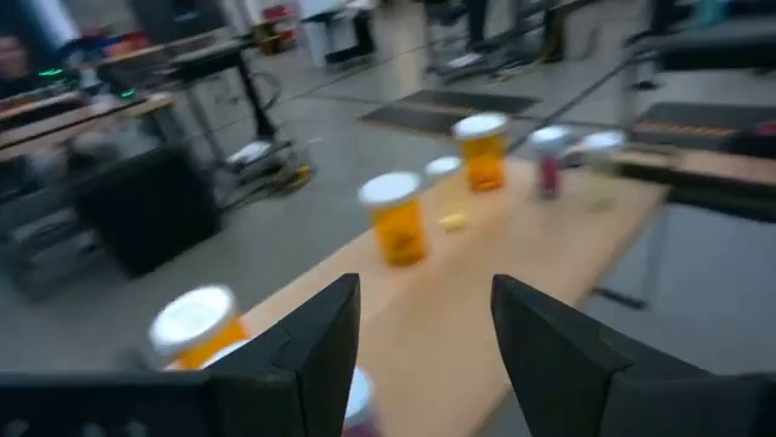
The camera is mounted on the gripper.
> Tell the distance of the fingers tips to the small bottle at (445, 175). (Unit: cm) Round it. Return JSON.
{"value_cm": 22}
